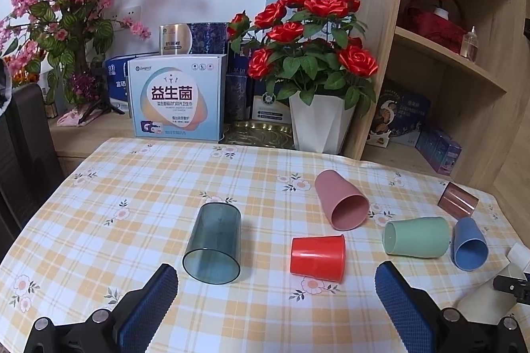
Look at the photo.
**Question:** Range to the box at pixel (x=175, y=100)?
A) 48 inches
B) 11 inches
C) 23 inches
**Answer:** C

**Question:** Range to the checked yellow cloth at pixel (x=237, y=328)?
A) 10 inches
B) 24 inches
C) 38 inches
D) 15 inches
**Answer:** A

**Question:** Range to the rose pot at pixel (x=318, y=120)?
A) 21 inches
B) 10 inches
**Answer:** A

